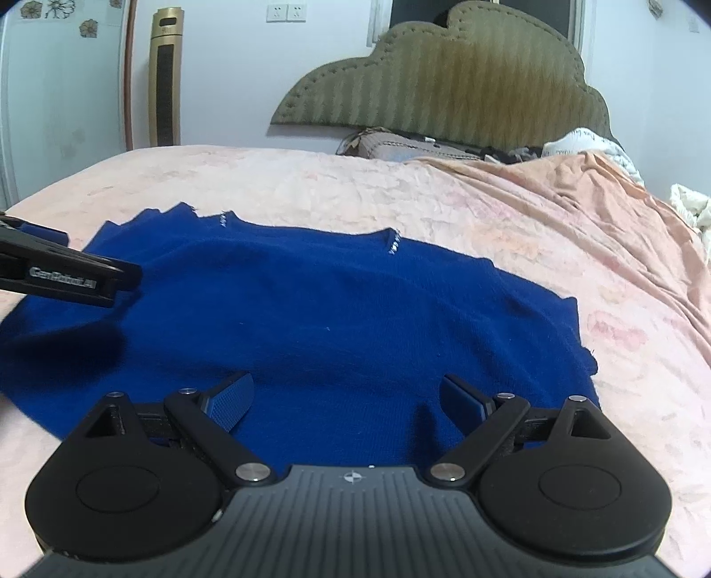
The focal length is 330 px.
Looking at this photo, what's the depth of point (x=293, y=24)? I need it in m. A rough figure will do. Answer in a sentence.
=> Point (x=293, y=24) has a depth from the camera of 1.03 m.
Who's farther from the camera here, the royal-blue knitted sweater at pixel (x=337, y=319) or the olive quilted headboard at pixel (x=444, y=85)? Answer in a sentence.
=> Of the two, the royal-blue knitted sweater at pixel (x=337, y=319) and the olive quilted headboard at pixel (x=444, y=85), the farther is the olive quilted headboard.
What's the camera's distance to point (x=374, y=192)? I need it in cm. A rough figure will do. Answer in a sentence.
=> Relative to the camera, point (x=374, y=192) sits at a depth of 46 cm.
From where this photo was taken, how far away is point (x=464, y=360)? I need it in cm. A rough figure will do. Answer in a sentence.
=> The range from the camera to point (x=464, y=360) is 18 cm.
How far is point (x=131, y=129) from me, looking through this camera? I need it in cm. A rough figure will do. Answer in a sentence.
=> The range from the camera to point (x=131, y=129) is 119 cm.
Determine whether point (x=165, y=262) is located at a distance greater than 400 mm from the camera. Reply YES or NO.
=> NO
